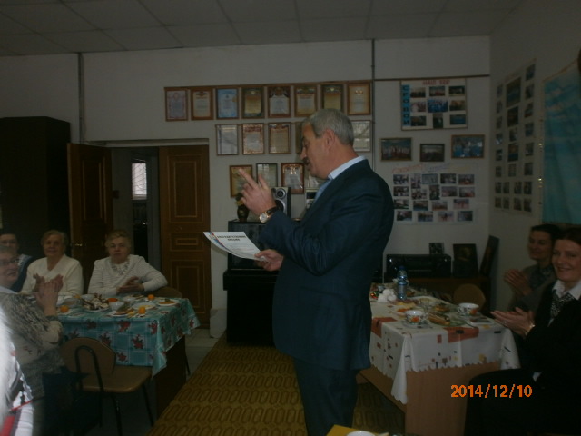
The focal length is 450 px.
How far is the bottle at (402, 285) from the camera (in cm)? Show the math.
Edges: (402, 266), (402, 300)
True size ~ 21.5 cm
Apparent size = 300 - 266 = 34 px
Depth = focal length * true size / apparent size = 450 * 21.5 / 34 = 284.6 cm
